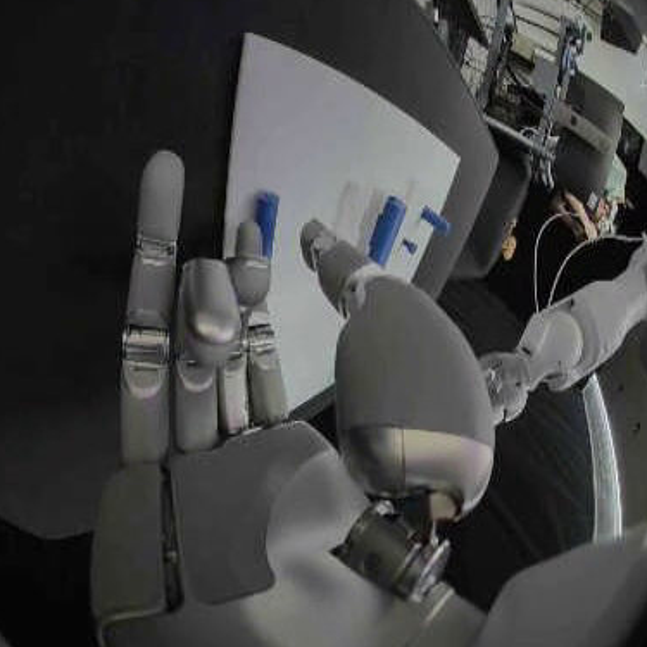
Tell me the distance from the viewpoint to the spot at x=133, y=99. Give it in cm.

6.3 centimeters

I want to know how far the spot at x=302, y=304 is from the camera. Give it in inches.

9.4 inches

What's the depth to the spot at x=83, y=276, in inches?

3.5 inches

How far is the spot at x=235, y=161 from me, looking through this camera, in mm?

115 millimeters

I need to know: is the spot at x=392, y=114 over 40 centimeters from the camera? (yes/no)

no

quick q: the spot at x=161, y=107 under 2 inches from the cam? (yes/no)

no

